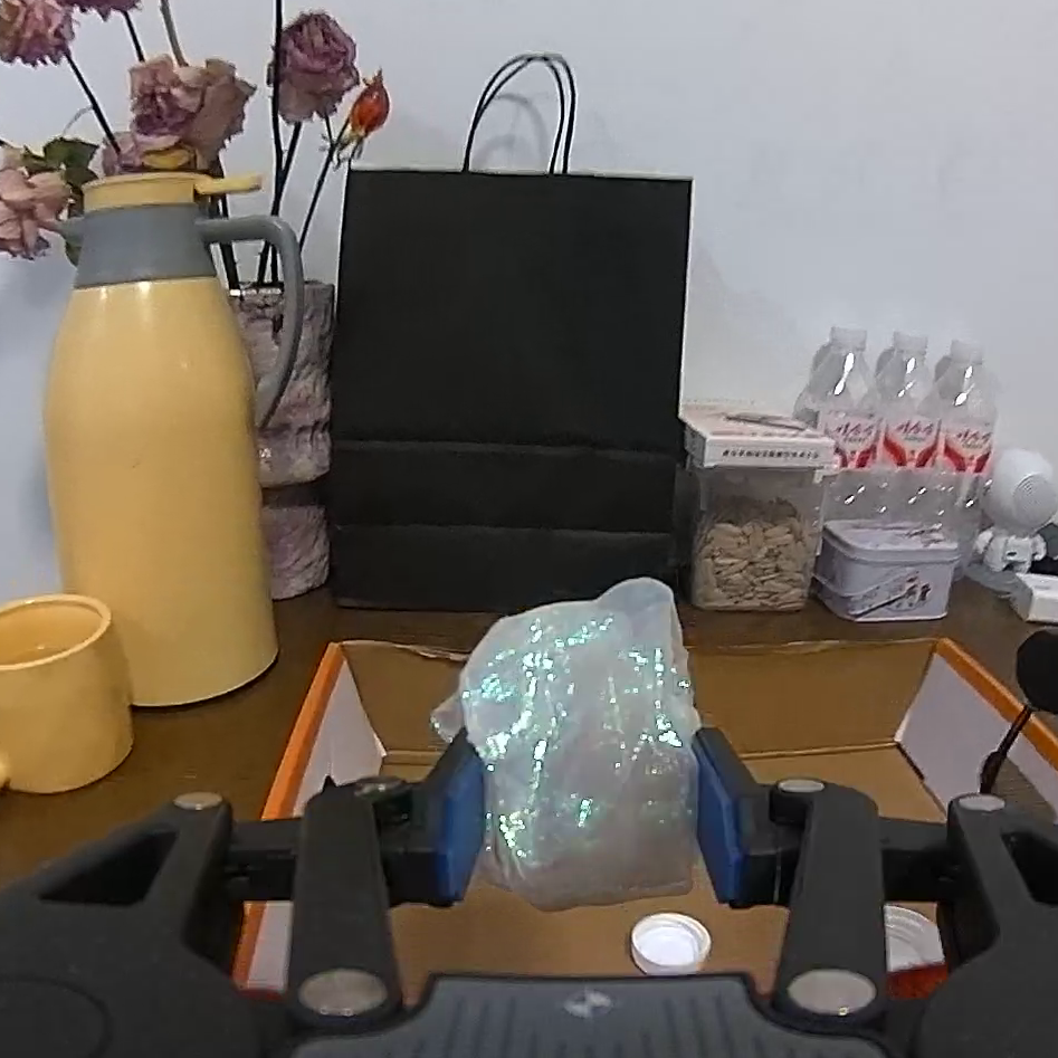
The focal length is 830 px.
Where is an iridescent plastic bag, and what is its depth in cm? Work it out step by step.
Location: (584, 742)
Edges: (545, 605), (604, 906)
Apparent span = √((604 − 545)² + (906 − 605)²) = 307 px
True span ≈ 5.7 cm
Distance = focal length × true span ÷ apparent span = 830 × 5.7 ÷ 307 = 15.4 cm
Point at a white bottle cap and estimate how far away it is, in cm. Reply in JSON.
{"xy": [670, 945], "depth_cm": 29.3}
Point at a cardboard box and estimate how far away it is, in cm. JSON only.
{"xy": [925, 720], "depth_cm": 42.8}
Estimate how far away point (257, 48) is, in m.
0.56
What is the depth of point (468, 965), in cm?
28.9
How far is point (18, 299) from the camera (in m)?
0.60
